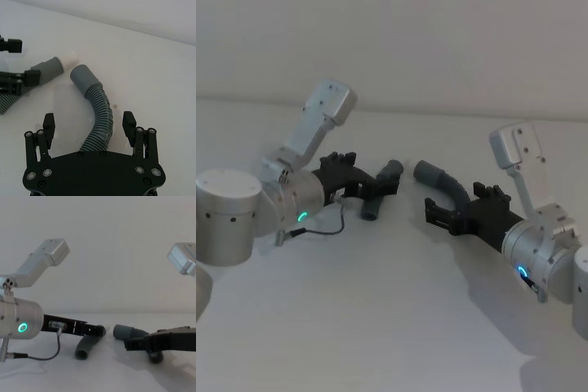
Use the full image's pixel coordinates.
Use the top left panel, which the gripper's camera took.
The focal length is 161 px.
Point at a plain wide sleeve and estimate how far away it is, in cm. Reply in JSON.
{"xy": [83, 78], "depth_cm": 19.3}
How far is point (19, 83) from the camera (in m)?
0.156
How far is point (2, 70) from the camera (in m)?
0.239
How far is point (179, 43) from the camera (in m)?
0.272
